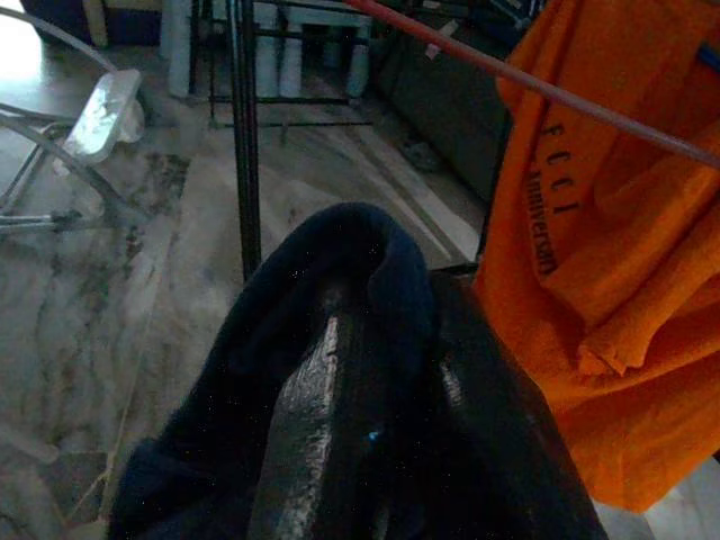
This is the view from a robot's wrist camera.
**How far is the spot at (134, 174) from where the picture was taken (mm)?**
Depth: 1025 millimeters.

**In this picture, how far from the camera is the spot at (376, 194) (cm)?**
122.2 centimeters from the camera.

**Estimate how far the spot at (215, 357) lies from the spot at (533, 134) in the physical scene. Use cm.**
47.3 centimeters

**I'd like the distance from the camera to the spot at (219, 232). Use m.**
Estimated at 0.983 meters.

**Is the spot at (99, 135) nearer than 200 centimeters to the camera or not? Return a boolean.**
True

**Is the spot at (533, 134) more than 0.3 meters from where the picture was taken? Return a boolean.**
True

